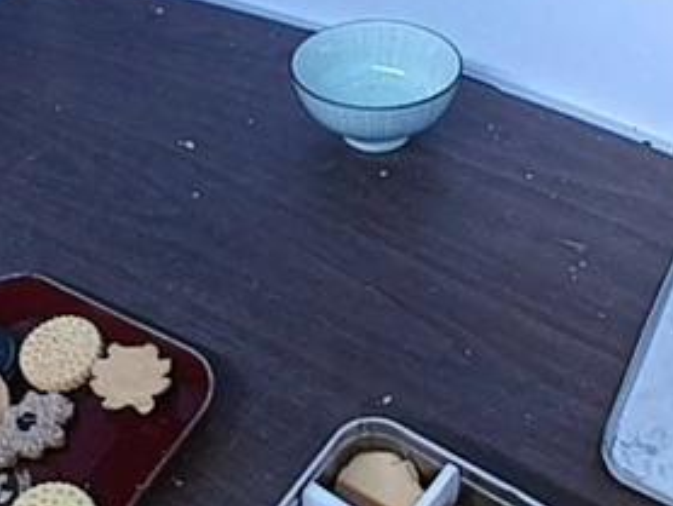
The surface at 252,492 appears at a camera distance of 37.8 cm.
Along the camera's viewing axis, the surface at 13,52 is 68.4 cm out.
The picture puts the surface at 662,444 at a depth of 38.5 cm.
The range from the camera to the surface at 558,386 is 41.7 cm.
